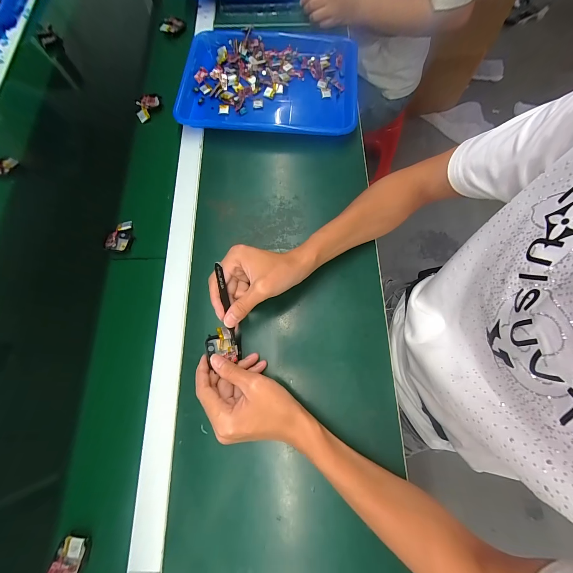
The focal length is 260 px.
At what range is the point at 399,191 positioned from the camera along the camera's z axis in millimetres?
377

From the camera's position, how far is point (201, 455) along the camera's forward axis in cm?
33.2

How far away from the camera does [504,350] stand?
0.846 feet

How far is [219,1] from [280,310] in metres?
0.707

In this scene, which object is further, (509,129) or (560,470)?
(509,129)

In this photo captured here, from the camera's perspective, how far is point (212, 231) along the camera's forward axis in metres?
0.428

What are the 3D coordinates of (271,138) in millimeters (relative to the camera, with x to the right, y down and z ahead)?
(-29, -286, 498)

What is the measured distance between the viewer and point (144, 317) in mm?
473

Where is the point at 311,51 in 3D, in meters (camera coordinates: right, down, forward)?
(0.051, -0.486, 0.530)

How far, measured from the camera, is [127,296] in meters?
0.453

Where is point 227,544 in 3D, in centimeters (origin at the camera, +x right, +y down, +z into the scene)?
(-7.0, 30.5, 30.4)

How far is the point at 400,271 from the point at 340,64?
0.845 metres

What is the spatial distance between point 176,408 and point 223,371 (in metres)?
0.112

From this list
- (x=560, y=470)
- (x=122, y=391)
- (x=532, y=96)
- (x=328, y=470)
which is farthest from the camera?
(x=532, y=96)

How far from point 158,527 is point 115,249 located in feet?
1.269

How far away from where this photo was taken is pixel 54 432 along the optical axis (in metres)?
0.756

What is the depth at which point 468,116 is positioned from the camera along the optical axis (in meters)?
1.370

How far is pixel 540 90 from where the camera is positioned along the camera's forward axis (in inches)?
54.88

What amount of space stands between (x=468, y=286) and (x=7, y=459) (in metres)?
1.049

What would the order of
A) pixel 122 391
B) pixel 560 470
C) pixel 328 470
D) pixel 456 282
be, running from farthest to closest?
1. pixel 122 391
2. pixel 456 282
3. pixel 328 470
4. pixel 560 470

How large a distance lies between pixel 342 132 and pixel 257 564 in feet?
2.068

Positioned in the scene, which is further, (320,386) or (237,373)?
(320,386)

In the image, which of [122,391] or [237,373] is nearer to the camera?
[237,373]
